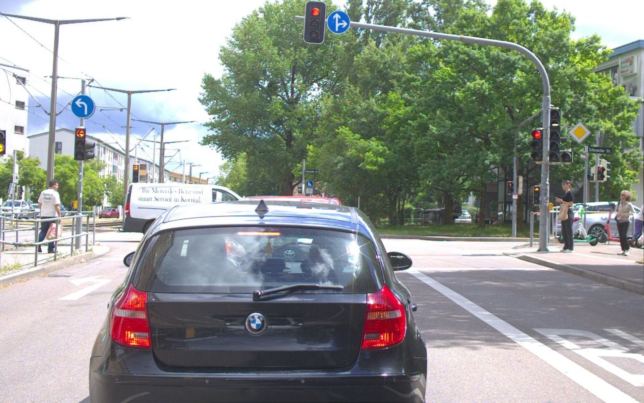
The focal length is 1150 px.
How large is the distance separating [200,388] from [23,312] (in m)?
9.35

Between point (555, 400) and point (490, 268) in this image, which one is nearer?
point (555, 400)

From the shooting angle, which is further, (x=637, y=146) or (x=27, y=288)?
(x=637, y=146)

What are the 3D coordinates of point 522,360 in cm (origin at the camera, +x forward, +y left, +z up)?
(1043, -184, -147)

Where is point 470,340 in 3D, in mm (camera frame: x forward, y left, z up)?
(11910, -1559, -1473)

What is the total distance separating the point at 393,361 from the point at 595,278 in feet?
53.5

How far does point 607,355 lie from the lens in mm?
10920

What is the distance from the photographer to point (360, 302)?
5428 mm

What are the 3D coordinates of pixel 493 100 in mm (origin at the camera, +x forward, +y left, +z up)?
(66143, -9982, 5504)

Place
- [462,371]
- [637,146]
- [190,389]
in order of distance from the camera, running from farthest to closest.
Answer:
[637,146], [462,371], [190,389]

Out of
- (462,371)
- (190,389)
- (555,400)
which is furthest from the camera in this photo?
(462,371)

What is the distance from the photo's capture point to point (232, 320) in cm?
529

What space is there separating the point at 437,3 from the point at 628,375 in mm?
63614

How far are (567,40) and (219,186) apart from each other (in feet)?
82.8

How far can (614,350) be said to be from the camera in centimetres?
1136

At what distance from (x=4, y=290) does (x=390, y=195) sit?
5511cm

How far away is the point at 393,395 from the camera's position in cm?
536

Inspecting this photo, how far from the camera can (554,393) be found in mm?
8790

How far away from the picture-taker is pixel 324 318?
17.5 feet

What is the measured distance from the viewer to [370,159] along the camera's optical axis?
69480 millimetres

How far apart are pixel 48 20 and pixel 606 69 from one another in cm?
2683

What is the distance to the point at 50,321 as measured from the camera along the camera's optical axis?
13.0 meters
